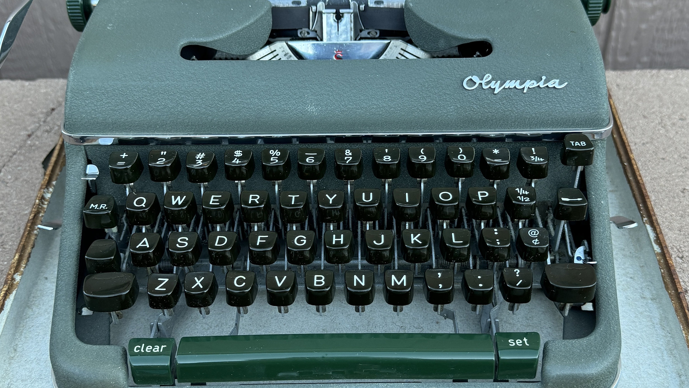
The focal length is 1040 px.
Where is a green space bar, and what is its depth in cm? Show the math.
Pixel: (333, 358)
Edges: (175, 358), (494, 355)
Span in pixels = √((494 − 175)² + (358 − 355)²) = 319 px
True span ≈ 15.7 cm
Distance from the camera = focal length × true span / span in pixels = 1040 × 15.7 / 319 = 51.2 cm
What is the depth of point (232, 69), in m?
0.56
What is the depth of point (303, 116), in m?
0.56
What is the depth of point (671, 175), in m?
0.70
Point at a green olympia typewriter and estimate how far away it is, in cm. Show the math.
Pixel: (336, 200)
Edges: (35, 210), (647, 200)
Span in pixels = √((647 − 35)² + (210 − 200)²) = 612 px
True span ≈ 32.8 cm
Distance from the camera = focal length × true span / span in pixels = 1040 × 32.8 / 612 = 55.7 cm
